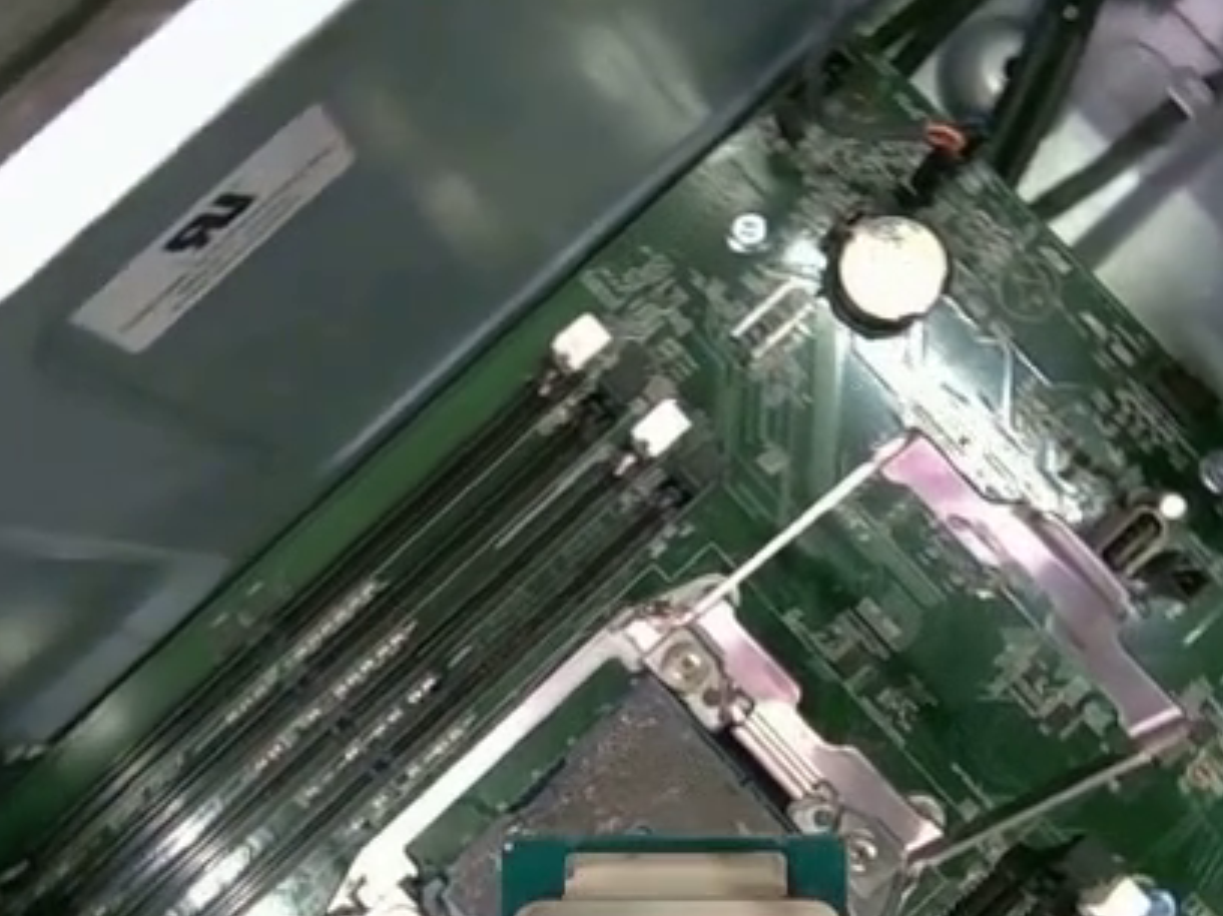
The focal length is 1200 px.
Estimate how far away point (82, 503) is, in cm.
14.5
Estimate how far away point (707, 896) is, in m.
0.15
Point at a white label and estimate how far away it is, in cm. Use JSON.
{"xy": [199, 253], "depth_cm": 11.5}
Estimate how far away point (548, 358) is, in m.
0.21
